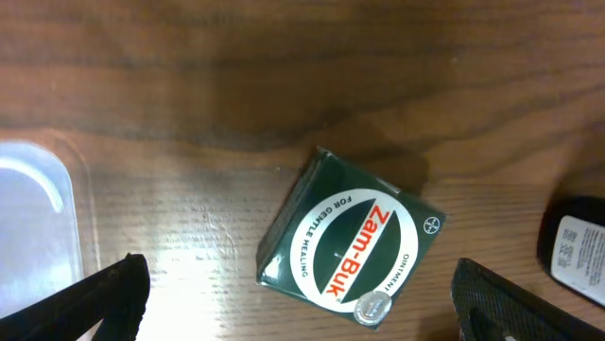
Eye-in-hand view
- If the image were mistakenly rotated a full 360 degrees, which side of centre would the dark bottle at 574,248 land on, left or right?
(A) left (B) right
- B
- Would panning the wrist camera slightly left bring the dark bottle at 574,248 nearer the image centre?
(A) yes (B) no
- B
